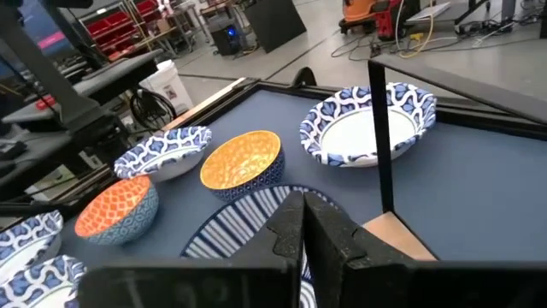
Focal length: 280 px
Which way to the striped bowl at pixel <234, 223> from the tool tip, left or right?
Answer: For the striped bowl at pixel <234, 223>, it's left.
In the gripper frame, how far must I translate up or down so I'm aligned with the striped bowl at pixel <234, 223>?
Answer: The gripper's vertical error to the striped bowl at pixel <234, 223>, expressed in its own frame, is 5.6 centimetres down.
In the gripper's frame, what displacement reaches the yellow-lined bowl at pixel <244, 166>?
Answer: Shift 6.3 centimetres to the left, 11.4 centimetres down and 30.8 centimetres forward.
